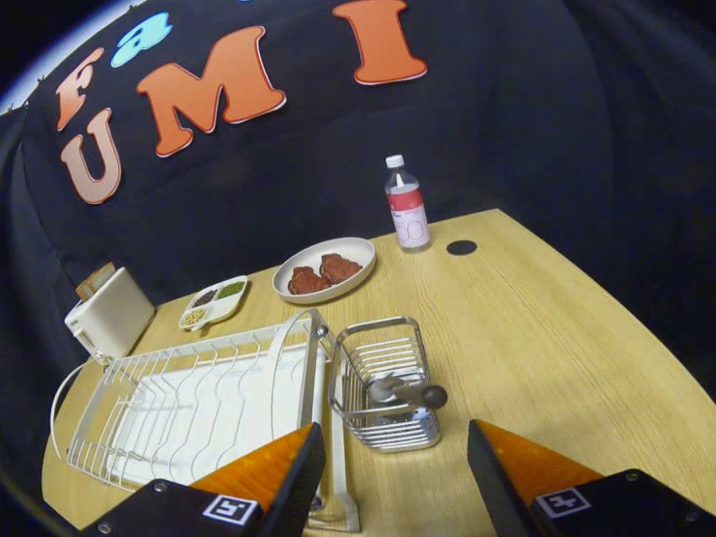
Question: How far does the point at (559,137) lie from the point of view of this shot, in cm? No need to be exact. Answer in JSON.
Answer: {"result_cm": 54}

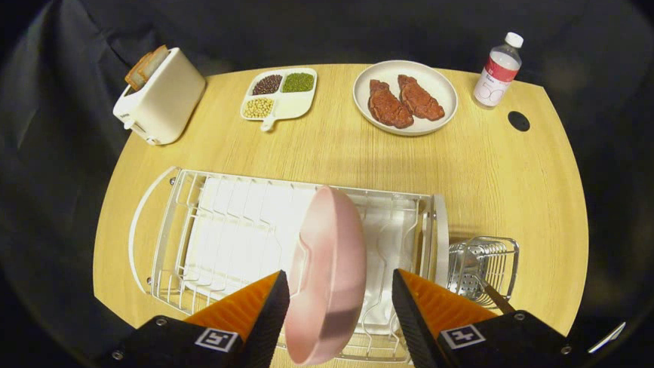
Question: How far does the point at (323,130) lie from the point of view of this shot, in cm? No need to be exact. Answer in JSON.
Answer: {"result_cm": 43}

